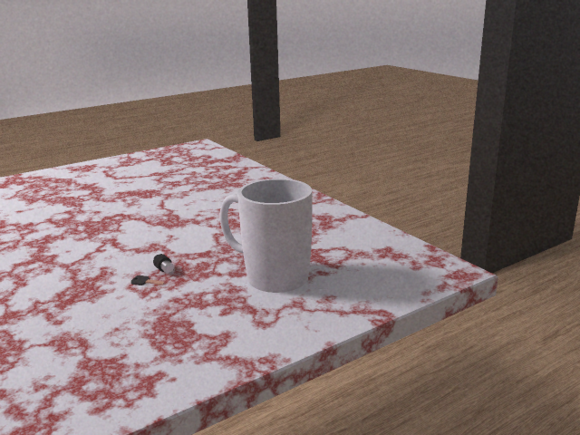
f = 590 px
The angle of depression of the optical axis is 23 degrees.
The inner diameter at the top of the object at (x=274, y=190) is 0.077 metres.
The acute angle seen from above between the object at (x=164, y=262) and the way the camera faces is 36 degrees.
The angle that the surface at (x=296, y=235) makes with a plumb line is 1 degree.
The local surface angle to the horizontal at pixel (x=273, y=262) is 86 degrees.
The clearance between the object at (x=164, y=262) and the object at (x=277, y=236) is 0.072 metres.
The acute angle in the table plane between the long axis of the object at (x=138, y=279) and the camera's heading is 72 degrees.
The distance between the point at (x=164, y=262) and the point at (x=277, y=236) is 0.166 metres.
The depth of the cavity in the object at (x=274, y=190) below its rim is 0.111 metres.
